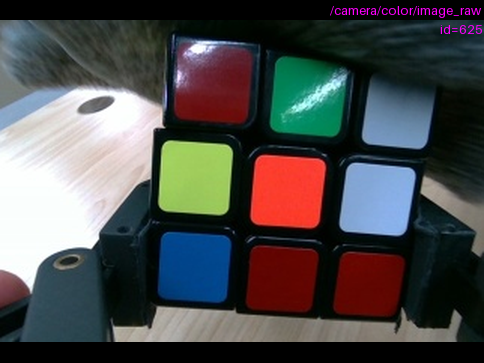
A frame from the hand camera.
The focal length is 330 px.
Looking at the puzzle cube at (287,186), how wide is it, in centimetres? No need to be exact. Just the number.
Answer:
6
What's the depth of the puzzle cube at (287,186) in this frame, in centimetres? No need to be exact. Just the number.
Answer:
8
